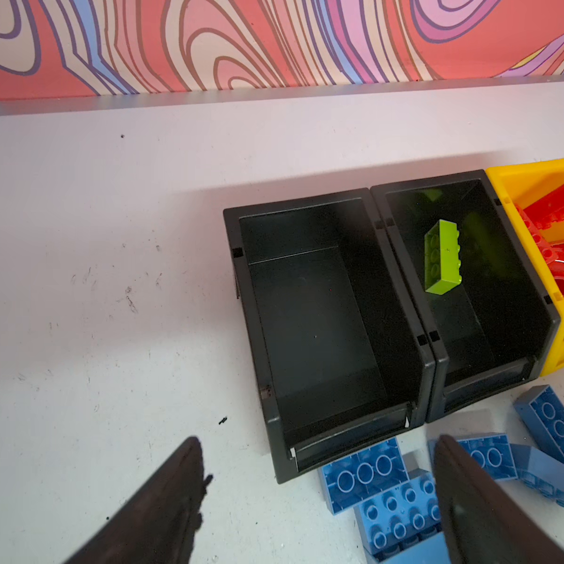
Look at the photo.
Operator: Which word, right or left, makes 'the blue brick located at (549, 476) is not to the ___ of the gripper' false from the camera's view?
Robot: right
Operator: Would a gripper nudging the yellow container located at (521, 183) straight to the image's closest side edge push it right or left?
Robot: right
